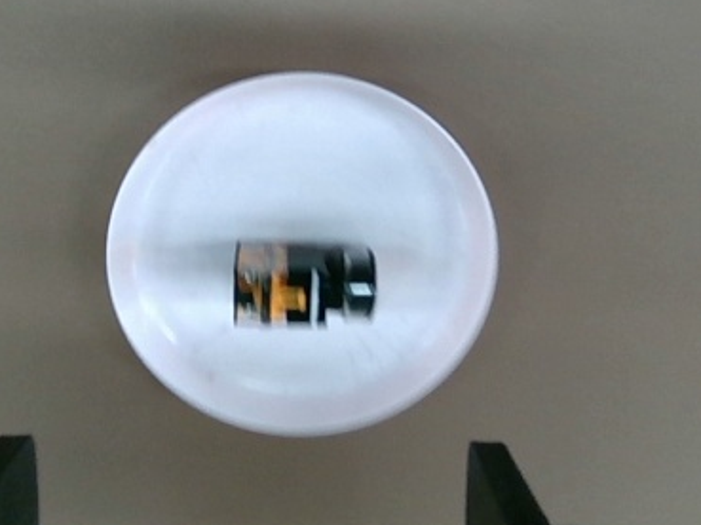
* **left or right the plate located at (303, 139):** right
